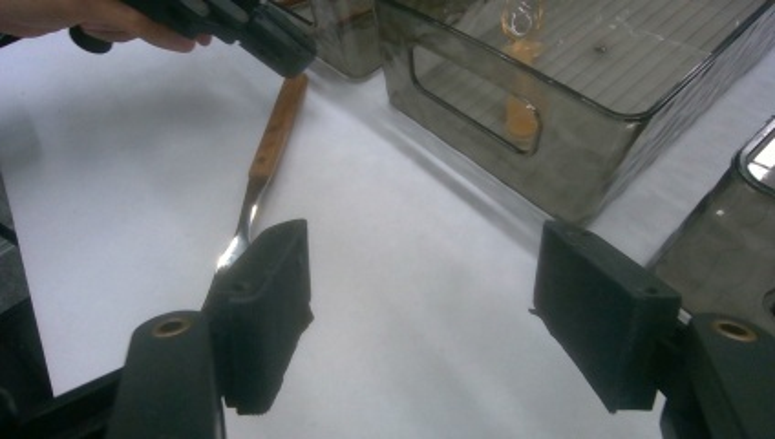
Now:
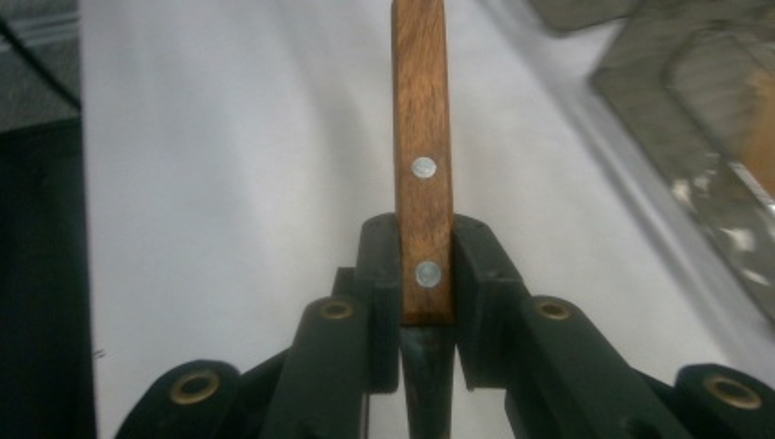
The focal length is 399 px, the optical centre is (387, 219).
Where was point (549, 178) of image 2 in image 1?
[376, 182]
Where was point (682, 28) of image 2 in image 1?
[402, 51]
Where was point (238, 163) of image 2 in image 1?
[146, 263]
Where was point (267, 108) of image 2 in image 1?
[160, 216]
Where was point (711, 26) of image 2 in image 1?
[410, 45]
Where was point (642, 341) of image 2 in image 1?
[468, 267]
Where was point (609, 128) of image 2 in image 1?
[413, 130]
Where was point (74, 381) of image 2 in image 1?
out of view
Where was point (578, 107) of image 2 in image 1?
[388, 124]
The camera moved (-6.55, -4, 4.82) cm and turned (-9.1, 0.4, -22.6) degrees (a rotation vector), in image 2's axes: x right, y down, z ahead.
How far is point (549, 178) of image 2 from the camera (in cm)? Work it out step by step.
Match in image 1: (376, 182)
Lens distortion: small
Corrected for the turn = (376, 182) rotated by (9.1, -0.4, 22.6) degrees = (401, 116)
Parallax in x = 401 - 549 = -148 px
Pixels from centre = 401 - 387 = 14 px
Depth = (focal length × move right - pixels from centre × move ahead) / parallax = (399 × (-6.55) - 14 × 4.82) / (-148) = (-2613.45 - 67.48) / (-148) = -2680.93 / (-148) = 18.1 cm
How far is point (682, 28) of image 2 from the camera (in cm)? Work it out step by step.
Match in image 1: (402, 51)
Lens distortion: small
Corrected for the turn = (402, 51) rotated by (9.1, -0.4, 22.6) degrees = (482, -7)
Parallax in x = 482 - 682 = -200 px
Pixels from centre = 482 - 387 = 95 px
Depth = (focal length × move right - pixels from centre × move ahead) / parallax = (399 × (-6.55) - 95 × 4.82) / (-200) = (-2613.45 - 457.9) / (-200) = -3071.35 / (-200) = 15.4 cm
